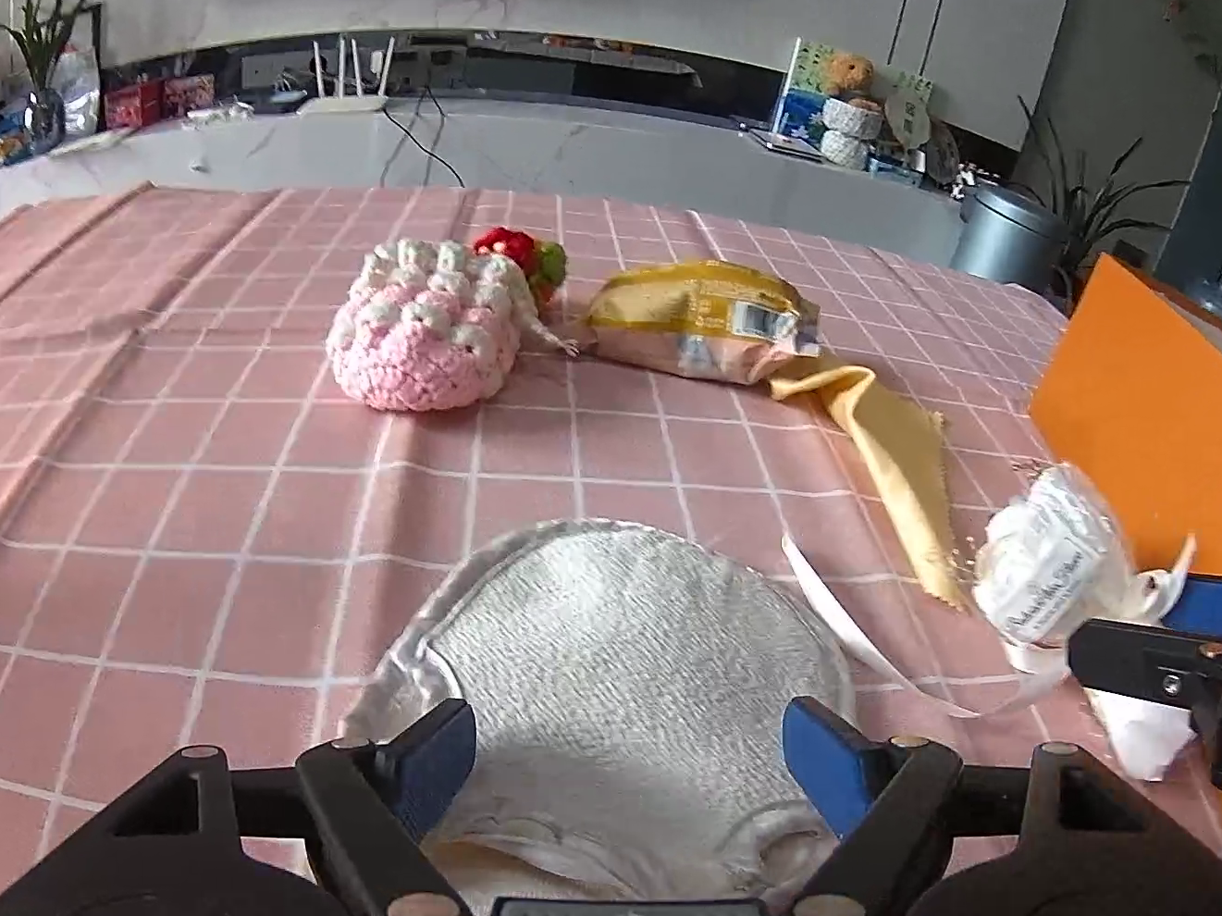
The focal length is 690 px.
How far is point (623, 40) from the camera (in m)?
1.309
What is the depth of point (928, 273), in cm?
53.5
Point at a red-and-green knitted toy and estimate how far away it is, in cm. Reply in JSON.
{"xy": [545, 265], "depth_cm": 31.1}
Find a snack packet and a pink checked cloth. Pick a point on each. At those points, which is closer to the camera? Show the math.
Snack packet: pixel (705, 319), depth: about 30.4 cm
Pink checked cloth: pixel (154, 540), depth: about 19.8 cm
Comparison: 19.8 < 30.4
Closer to the camera: pink checked cloth
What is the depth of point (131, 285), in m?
0.328
